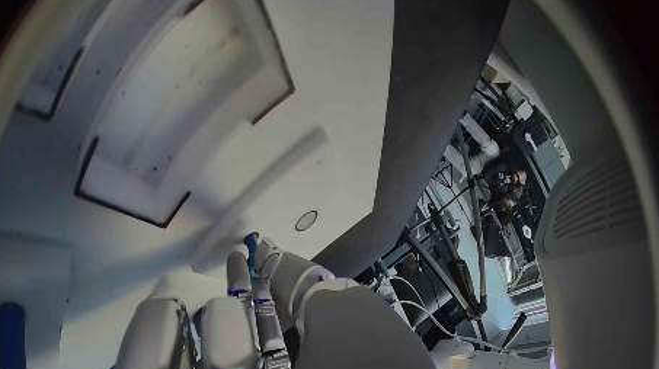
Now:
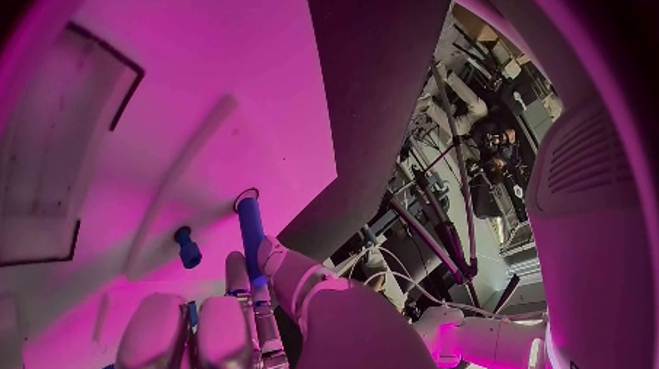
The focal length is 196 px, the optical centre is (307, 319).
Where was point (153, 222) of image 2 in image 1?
[232, 221]
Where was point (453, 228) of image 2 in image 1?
[464, 266]
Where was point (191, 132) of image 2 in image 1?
[287, 152]
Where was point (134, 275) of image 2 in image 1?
[198, 267]
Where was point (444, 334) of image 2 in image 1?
[455, 366]
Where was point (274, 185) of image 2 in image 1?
[327, 211]
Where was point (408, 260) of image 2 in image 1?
[421, 292]
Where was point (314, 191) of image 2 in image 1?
[353, 221]
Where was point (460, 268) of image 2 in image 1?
[470, 304]
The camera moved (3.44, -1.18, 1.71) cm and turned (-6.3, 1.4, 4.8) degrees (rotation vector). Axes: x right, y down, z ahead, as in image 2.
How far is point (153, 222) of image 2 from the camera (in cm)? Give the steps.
Match in image 1: (232, 221)
Lens distortion: too large to triangulate
Depth ≈ 8.6 cm
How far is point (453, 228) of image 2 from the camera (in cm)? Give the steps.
Match in image 1: (464, 266)
Lens distortion: too large to triangulate
Depth ≈ 49.1 cm
